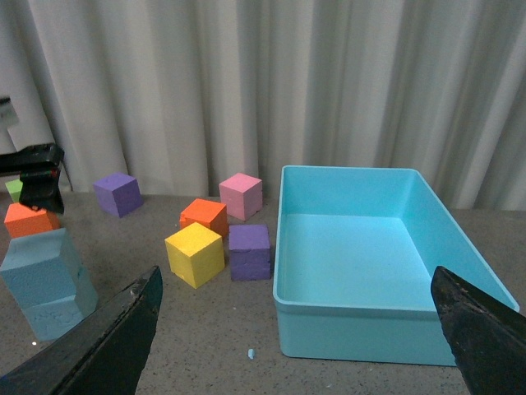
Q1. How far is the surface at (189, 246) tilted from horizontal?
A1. ~3 degrees.

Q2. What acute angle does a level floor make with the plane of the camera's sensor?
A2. ~61 degrees.

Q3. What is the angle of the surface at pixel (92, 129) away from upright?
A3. ~4 degrees.

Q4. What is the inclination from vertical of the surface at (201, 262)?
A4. ~1 degree.

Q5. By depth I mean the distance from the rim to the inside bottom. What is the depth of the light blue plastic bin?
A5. ~10 cm.

